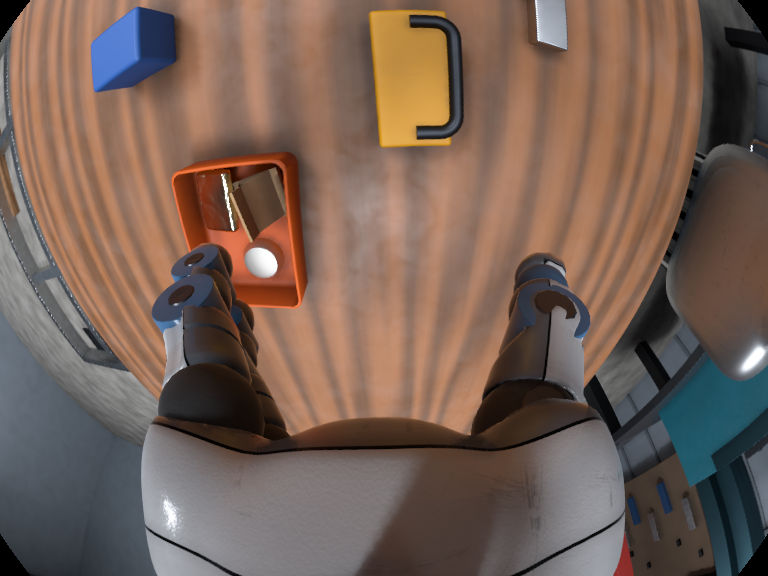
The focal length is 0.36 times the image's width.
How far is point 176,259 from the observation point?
0.235 metres

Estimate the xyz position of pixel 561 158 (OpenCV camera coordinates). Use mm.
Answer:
(156, -114, 187)

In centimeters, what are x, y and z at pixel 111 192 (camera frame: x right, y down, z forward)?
(-29.3, -10.3, 17.8)

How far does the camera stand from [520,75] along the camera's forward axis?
0.485 ft

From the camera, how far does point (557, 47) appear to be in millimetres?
118

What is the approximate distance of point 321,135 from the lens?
179 mm

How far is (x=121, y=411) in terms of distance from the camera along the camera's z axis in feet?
8.930

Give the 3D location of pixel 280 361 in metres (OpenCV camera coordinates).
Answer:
(-0.136, 0.097, 0.336)

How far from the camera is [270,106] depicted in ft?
0.529

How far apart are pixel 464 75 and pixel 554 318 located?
184 millimetres

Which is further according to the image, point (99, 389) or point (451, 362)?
point (99, 389)

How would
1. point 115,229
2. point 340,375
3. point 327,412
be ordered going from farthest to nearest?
1. point 327,412
2. point 340,375
3. point 115,229

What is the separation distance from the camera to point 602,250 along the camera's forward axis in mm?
245

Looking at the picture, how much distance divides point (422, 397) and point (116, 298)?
0.492 metres

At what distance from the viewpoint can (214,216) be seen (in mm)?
194

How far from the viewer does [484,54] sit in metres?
0.140

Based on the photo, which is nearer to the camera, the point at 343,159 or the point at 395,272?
the point at 343,159

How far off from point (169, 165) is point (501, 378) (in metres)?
0.282

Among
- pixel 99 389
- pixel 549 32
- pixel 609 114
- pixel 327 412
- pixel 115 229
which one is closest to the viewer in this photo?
pixel 549 32

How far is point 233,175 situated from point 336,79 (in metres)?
0.111

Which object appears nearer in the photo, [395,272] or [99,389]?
[395,272]

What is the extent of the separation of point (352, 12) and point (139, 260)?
0.328 metres

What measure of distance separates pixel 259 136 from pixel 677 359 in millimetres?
4076
